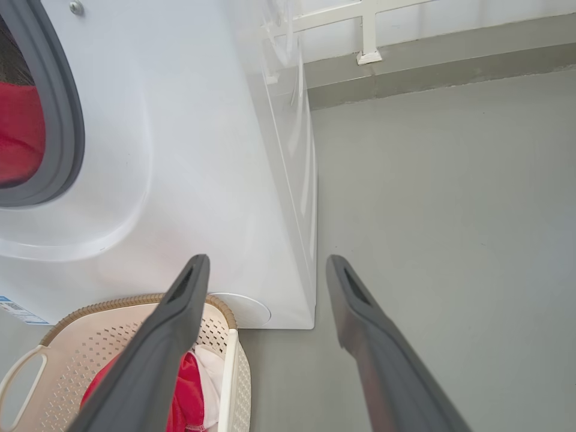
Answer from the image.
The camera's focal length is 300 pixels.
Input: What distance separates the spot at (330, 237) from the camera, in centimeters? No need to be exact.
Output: Around 60 centimeters.
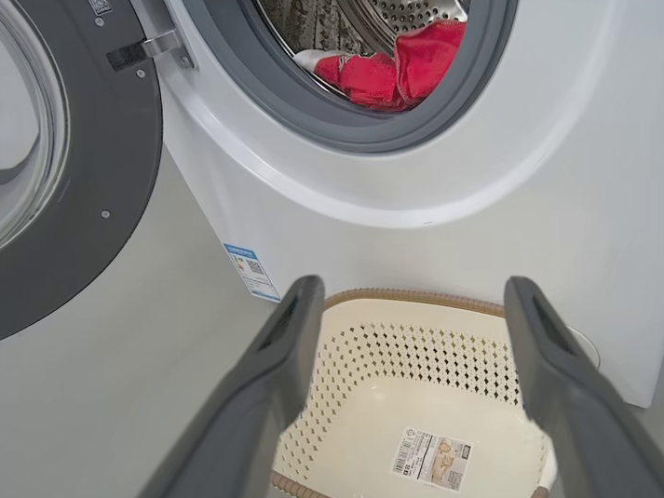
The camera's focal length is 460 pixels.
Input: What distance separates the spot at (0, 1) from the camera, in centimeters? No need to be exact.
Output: Around 41 centimeters.
